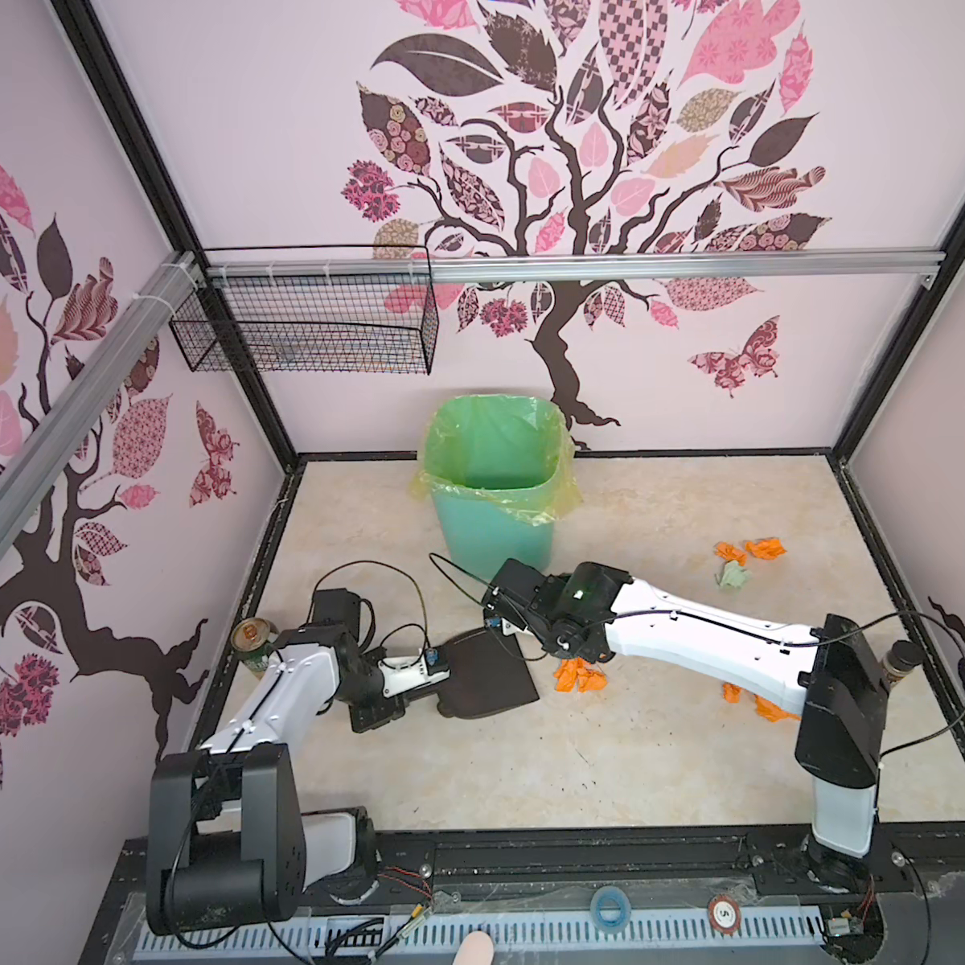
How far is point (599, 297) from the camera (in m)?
1.016
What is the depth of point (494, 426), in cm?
101.6
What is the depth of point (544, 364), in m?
1.122
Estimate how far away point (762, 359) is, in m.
1.131
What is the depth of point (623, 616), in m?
0.541
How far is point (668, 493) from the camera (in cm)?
117.9
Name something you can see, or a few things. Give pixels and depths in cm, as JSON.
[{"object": "green scrap right side", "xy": [733, 575], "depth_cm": 103.0}, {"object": "orange scrap", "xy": [769, 548], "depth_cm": 107.8}, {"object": "orange scrap", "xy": [729, 553], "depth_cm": 106.3}, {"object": "black wire mesh basket", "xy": [376, 322], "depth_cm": 81.4}]
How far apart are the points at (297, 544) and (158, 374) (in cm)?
37.0
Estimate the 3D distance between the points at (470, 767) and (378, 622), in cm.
25.7
